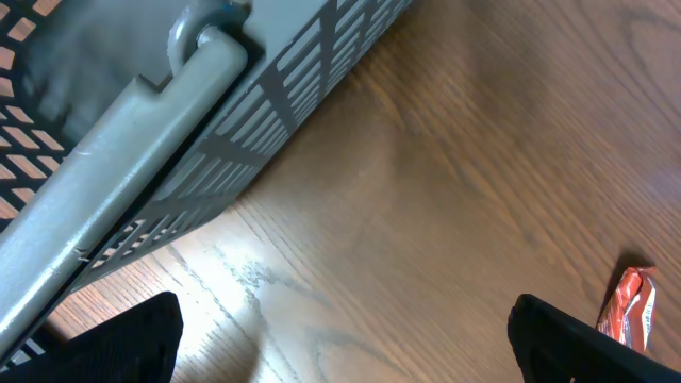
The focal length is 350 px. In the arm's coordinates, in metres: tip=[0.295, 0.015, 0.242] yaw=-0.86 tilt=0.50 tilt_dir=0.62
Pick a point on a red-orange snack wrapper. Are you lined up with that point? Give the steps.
Red-orange snack wrapper: pixel (625, 320)
Spot straight below the gripper: (328, 237)
Gap right in the image ~ 0.283 m
Gap up in the image ~ -0.076 m
Image right, in the arm's axes = (cos(yaw), sin(yaw)) = (cos(-0.86), sin(-0.86)) = (0.652, -0.758)
Image up, in the arm's axes = (-sin(yaw), cos(yaw)) = (0.758, 0.652)
Move = gap right * image right + gap up * image up = 0.283 * (0.652, -0.758) + (-0.076) * (0.758, 0.652) = (0.127, -0.264) m
New position = tip + move = (0.295, 0.015) + (0.127, -0.264) = (0.422, -0.249) m
Distance to move = sqrt(0.127**2 + (-0.264)**2) = 0.293 m
Lined up (within 0.02 m)? 0.293 >= 0.02, so no
